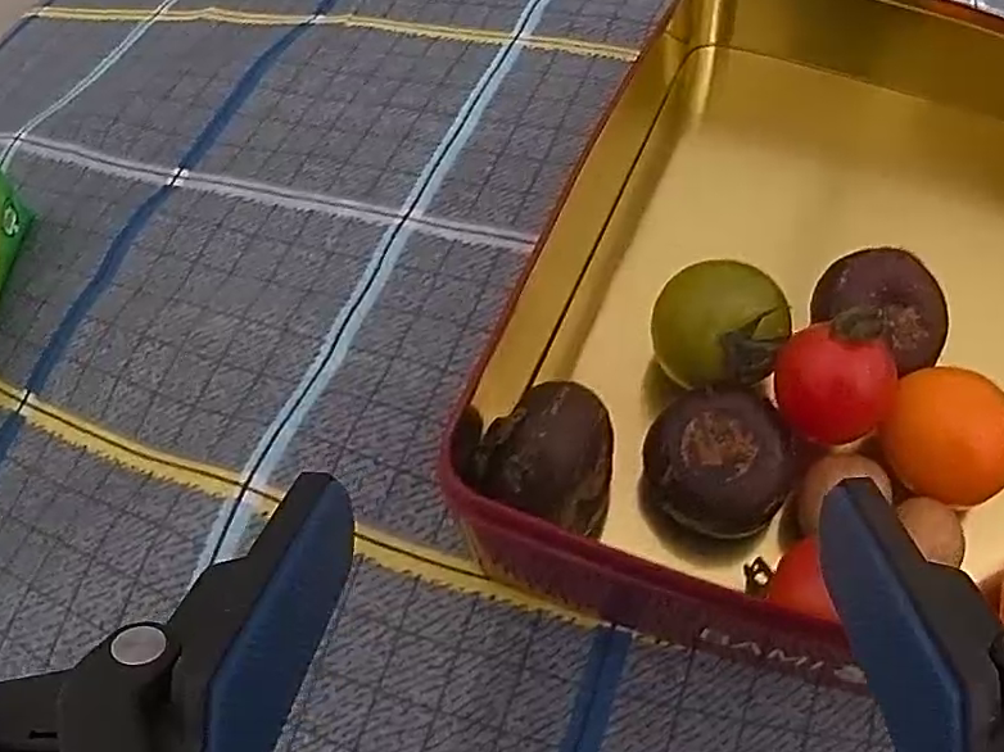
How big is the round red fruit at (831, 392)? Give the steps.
True size ≈ 3.0 cm
Endpoints: (819, 443), (848, 325)
Size in pixels = √((848 − 819)² + (443 − 325)²) = 122 px
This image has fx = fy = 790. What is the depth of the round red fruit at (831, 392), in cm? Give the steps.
Distance = focal length × true size ÷ size in pixels = 790 × 3.0 ÷ 122 = 19.4 cm
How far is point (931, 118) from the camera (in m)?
0.295
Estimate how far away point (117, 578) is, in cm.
18.1
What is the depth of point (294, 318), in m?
0.240
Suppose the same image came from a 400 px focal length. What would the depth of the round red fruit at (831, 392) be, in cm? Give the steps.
Distance = focal length × true size ÷ size in pixels = 400 × 3.0 ÷ 122 = 9.8 cm
